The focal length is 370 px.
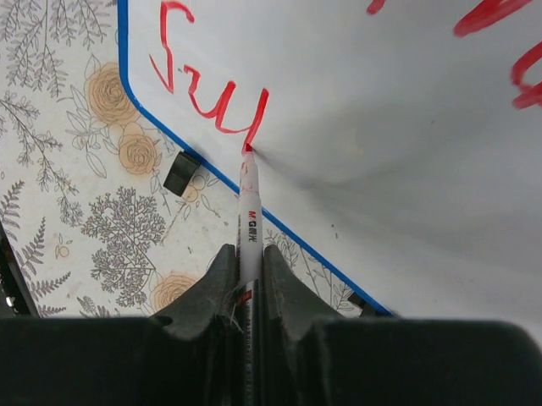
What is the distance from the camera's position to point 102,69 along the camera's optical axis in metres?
0.23

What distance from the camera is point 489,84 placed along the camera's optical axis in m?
0.10

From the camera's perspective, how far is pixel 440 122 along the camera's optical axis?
0.12 meters

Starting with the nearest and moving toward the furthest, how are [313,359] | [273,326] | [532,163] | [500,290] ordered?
[313,359] < [273,326] < [532,163] < [500,290]

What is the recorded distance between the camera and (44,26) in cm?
23.1

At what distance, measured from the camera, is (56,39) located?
231 millimetres

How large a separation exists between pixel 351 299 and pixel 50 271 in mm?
214

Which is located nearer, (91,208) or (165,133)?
(165,133)

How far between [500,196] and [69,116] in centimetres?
24.7

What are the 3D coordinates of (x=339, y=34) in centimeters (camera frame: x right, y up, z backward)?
(2.1, 5.4, -11.8)

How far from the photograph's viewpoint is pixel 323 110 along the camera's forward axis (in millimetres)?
141

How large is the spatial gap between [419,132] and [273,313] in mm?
83

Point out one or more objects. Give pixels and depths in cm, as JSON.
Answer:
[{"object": "whiteboard", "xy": [398, 127], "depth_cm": 12.8}, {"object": "marker", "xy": [249, 211], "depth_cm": 14.5}]

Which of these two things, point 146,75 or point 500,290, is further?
point 146,75

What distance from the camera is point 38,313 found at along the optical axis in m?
0.26

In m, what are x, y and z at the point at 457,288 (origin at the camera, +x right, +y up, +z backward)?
(0.083, -0.038, -0.167)

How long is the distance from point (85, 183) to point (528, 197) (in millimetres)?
244

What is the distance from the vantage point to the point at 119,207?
24.6 centimetres
